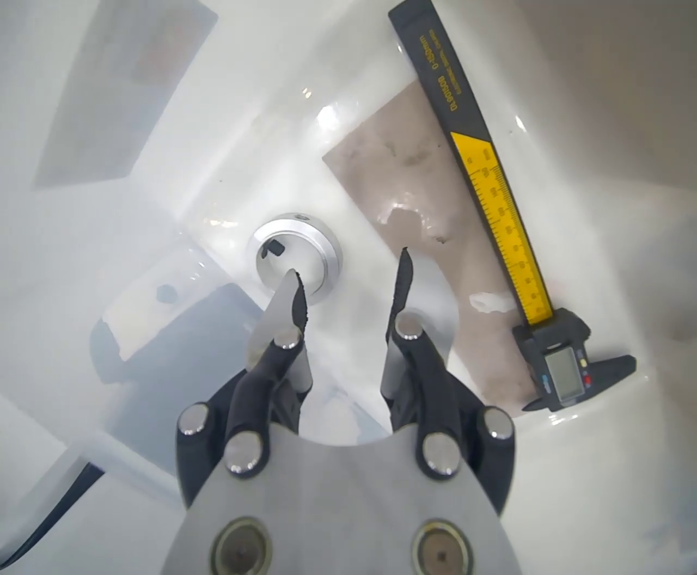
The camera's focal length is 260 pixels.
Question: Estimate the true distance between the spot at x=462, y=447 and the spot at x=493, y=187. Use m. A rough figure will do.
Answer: Approximately 0.10 m.

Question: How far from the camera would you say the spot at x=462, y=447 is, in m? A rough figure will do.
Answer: 0.07 m from the camera.

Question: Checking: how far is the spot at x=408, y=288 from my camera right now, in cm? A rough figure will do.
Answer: About 10 cm from the camera.

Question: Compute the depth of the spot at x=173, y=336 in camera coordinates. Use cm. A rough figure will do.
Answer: Roughly 18 cm.

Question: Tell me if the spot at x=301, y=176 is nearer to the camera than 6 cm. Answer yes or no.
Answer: no

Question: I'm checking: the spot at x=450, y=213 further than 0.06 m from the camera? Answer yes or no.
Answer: yes

